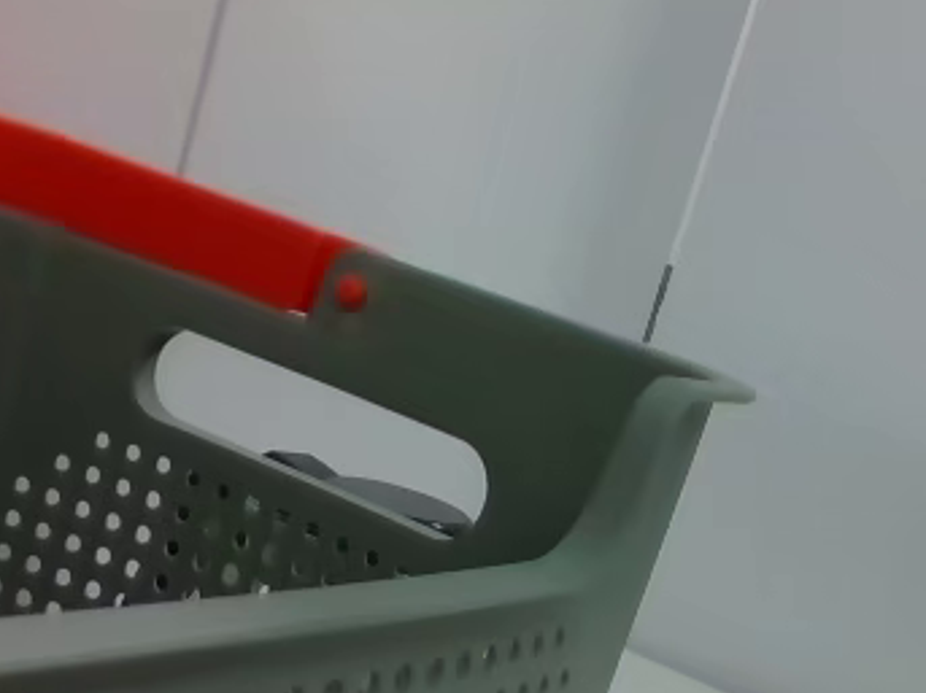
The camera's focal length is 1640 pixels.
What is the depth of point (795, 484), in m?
0.846
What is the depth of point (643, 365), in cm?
38.2
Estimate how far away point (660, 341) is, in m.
0.869
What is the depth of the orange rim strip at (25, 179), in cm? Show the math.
Physical span ≈ 2.3 cm
Edges: (16, 211), (40, 131)
Span in pixels = √((40 − 16)² + (211 − 131)²) = 84 px
Distance from the camera = focal length × physical span / span in pixels = 1640 × 2.3 / 84 = 44.9 cm
